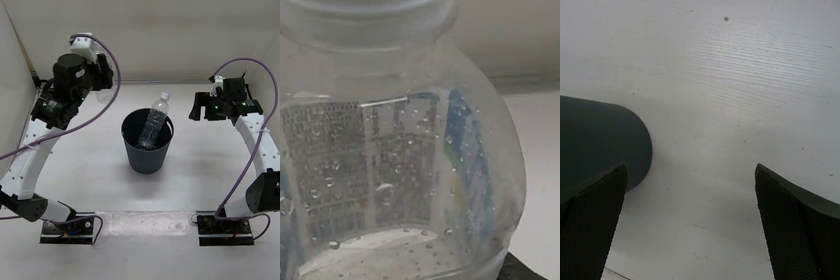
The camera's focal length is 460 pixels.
the spot at [534, 209] distance from lens = 67.2 centimeters
camera-to-spot at [484, 15] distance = 67.9 centimeters
depth at the spot at [545, 96] = 80.3 centimeters
camera-to-spot at [461, 48] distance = 72.2 centimeters
depth of the spot at [538, 260] = 62.6 centimeters
